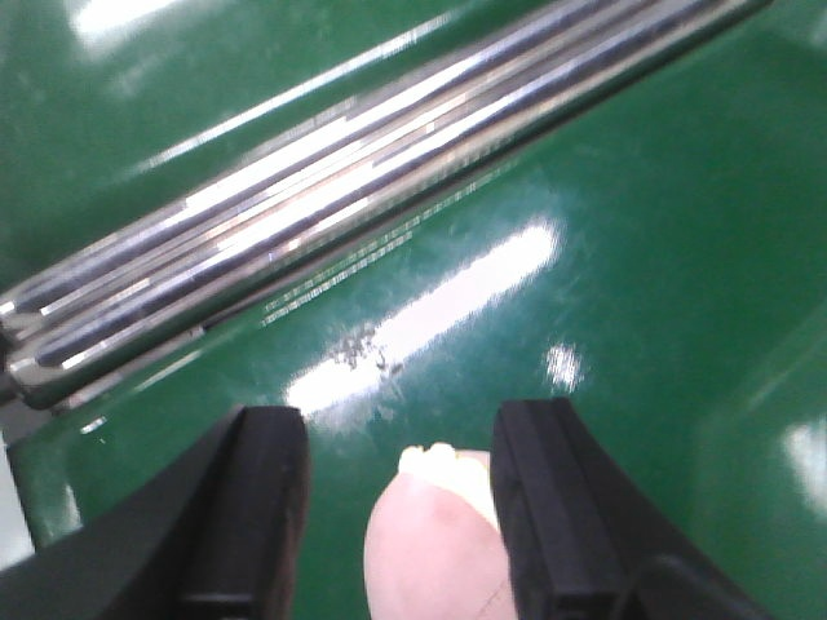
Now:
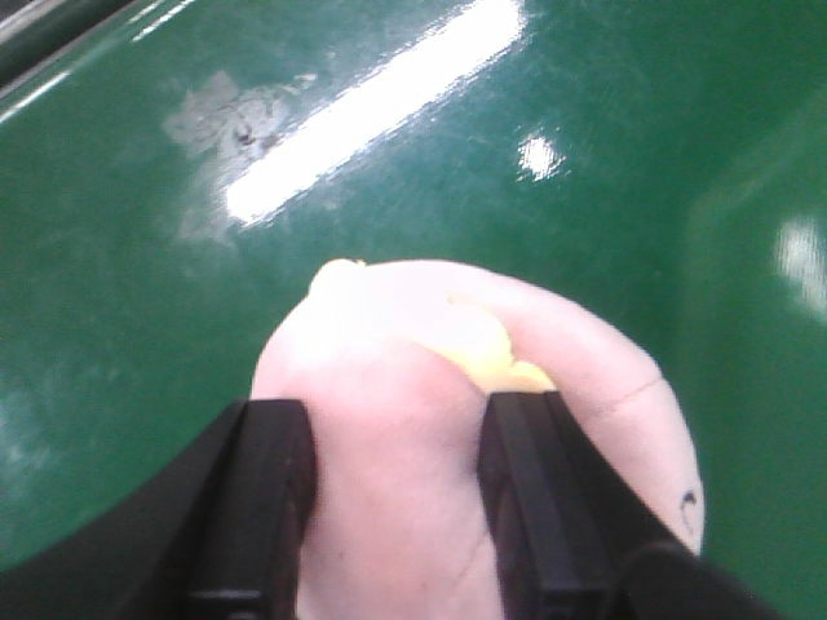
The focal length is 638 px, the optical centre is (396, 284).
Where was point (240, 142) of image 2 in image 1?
[378, 368]
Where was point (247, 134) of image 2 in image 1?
[382, 363]
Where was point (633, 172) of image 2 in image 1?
[640, 404]
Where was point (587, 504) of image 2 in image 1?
on the gripper
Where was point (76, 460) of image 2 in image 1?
hidden
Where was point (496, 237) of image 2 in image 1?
hidden
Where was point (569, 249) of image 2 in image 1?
hidden
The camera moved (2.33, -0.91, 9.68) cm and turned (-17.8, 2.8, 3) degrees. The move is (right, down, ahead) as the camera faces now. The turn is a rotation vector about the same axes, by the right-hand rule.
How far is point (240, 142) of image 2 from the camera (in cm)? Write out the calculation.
In image 1: (378, 368)
Lens distortion: small
Without the rotation = (378, 368) rotated by (17.8, -2.8, -3) degrees = (345, 170)
Disparity in x = 345 - 240 = 105 px
Pixels from centre = 345 - 396 = -51 px
Depth = (focal length · move right - pixels from centre · move ahead) / disparity = (638 · 2.33 - (-51) · 9.68) / 105 = (1486.54 - (-493.68)) / 105 = 1980.22 / 105 = 18.9 cm
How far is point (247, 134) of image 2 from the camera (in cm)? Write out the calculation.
In image 1: (382, 363)
Lens distortion: small
Without the rotation = (382, 363) rotated by (17.8, -2.8, -3) degrees = (349, 164)
Disparity in x = 349 - 247 = 102 px
Pixels from centre = 349 - 396 = -47 px
Depth = (focal length · move right - pixels from centre · move ahead) / disparity = (638 · 2.33 - (-47) · 9.68) / 102 = (1486.54 - (-454.96)) / 102 = 1941.5 / 102 = 19.0 cm
